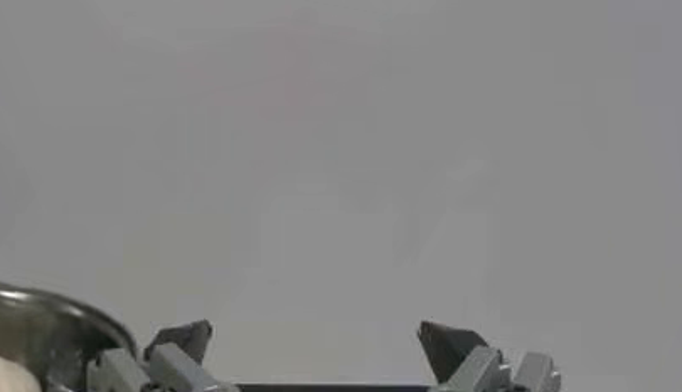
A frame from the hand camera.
Work out how far point (610,283) is from point (351,192).
[A] 11.4 centimetres
[B] 22.4 centimetres

B

Work out how far point (10,355) is from point (223,167).
[A] 13.1 centimetres
[B] 26.6 centimetres

B

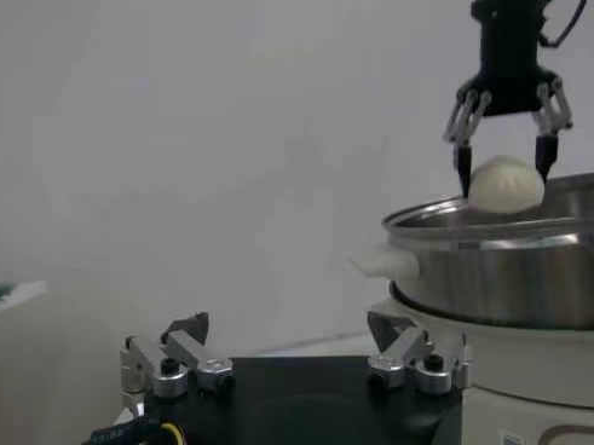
Work out how far point (401,114) is from point (465,208).
[A] 16.7 centimetres
[B] 24.3 centimetres
[C] 7.9 centimetres
[D] 11.5 centimetres

B

Work out how far point (155,285) is from point (192,84).
[A] 35.4 centimetres
[B] 18.8 centimetres

A

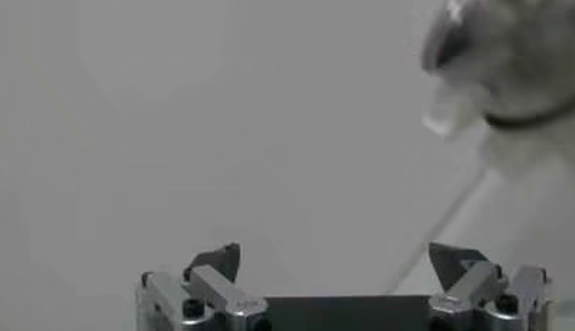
Work out how far point (120,58) is from point (437,102).
[A] 78.7 centimetres
[B] 48.4 centimetres

B

Work out how far point (203,210) is from point (35,46).
[A] 69.6 centimetres
[B] 16.2 centimetres
[C] 7.8 centimetres
[D] 33.6 centimetres

D

